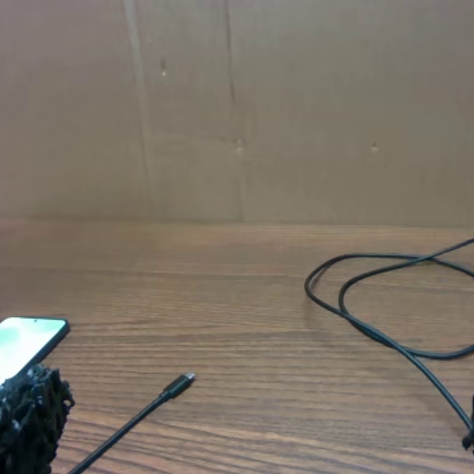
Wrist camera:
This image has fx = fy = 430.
how far forward must the claw go to be level with the phone located at (19, 342)
Report lengths in cm.
25.3
quick check: the phone located at (19, 342) left or right of the tool tip
left
